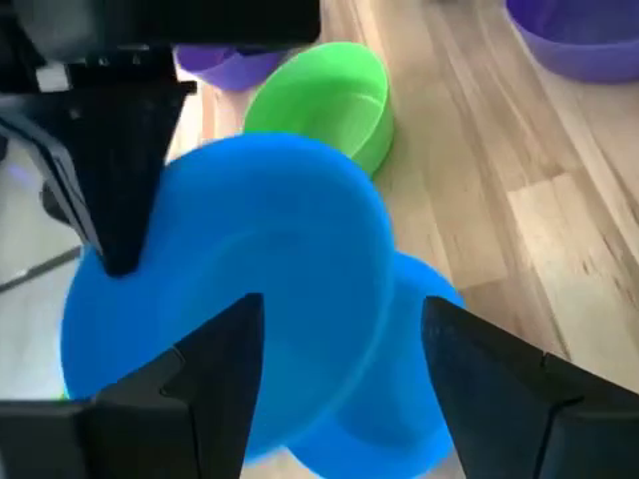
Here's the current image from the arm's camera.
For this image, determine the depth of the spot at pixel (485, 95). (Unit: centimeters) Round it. Approximately 28 cm.
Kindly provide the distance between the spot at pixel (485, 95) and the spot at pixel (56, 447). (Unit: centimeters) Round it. I'd say 30 cm.
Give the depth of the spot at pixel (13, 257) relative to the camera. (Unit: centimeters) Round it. 222 cm.
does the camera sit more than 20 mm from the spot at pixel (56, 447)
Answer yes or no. Yes
